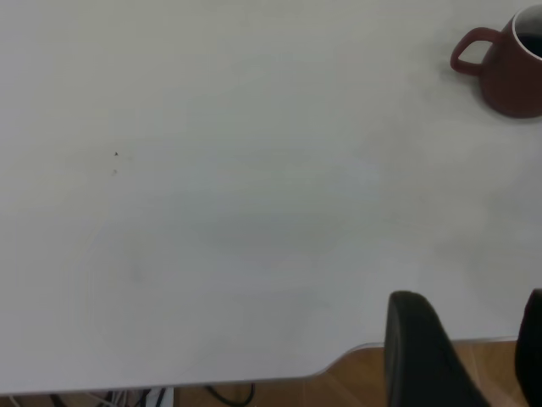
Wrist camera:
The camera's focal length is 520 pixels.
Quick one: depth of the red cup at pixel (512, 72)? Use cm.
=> 51.8
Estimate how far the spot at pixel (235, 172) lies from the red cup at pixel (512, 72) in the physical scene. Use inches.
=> 11.6
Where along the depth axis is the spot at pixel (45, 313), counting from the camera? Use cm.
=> 47.8
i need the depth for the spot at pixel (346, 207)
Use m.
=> 0.522
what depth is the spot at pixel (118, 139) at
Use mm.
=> 557
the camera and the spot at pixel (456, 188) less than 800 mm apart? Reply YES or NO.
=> YES
